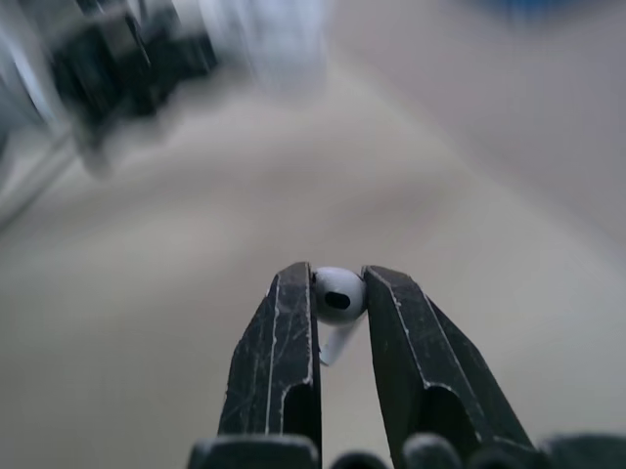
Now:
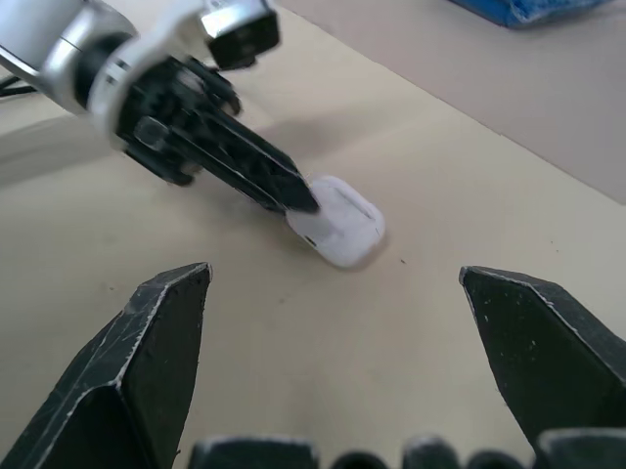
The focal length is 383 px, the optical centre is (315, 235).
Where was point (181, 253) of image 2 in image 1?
[169, 221]
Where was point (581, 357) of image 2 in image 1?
on the gripper
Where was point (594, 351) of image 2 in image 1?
on the gripper
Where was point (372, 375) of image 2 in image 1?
hidden
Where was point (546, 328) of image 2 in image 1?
on the gripper
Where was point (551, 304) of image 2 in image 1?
on the gripper
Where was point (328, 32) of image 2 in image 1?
out of view
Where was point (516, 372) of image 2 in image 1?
on the gripper
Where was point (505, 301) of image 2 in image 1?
on the gripper
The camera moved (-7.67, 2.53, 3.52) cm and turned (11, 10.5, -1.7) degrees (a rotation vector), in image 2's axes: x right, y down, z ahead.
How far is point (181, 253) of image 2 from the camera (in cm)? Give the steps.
Same point in image 1: (169, 221)
Lens distortion: small
Corrected for the turn = (169, 221) rotated by (-11, -10.5, 1.7) degrees = (79, 291)
Disparity in x = 79 - 181 = -102 px
Pixels from centre = 79 - 315 = -236 px
Depth = (focal length * move right - pixels from centre * move ahead) / disparity = (383 * (-7.67) - (-236) * 3.52) / (-102) = (-2937.61 - (-830.72)) / (-102) = -2106.89 / (-102) = 20.7 cm
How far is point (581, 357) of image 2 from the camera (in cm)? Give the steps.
Same point in image 1: it moves with the camera, so can't triangulate
Depth by eye ~ 6.2 cm
